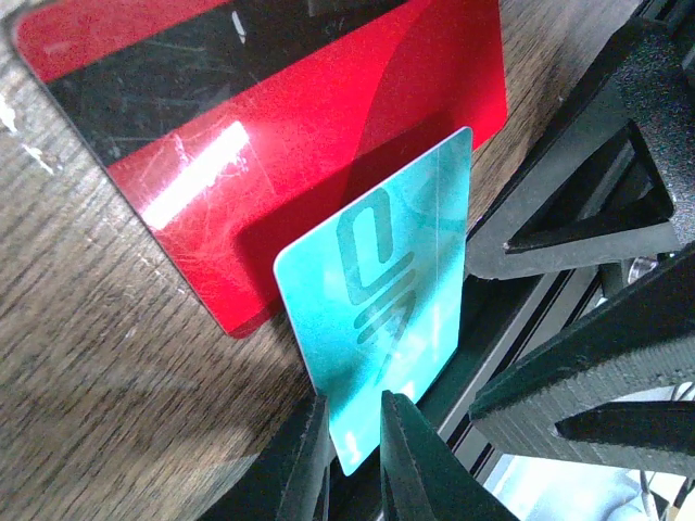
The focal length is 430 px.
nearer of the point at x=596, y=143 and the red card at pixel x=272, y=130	the red card at pixel x=272, y=130
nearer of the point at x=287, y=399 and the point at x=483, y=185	the point at x=287, y=399
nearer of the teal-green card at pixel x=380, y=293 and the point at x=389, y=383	the teal-green card at pixel x=380, y=293
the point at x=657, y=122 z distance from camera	0.108 meters
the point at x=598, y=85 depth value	0.107 meters
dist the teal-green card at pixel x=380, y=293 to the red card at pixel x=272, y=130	0.042 meters
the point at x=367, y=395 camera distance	0.109 meters
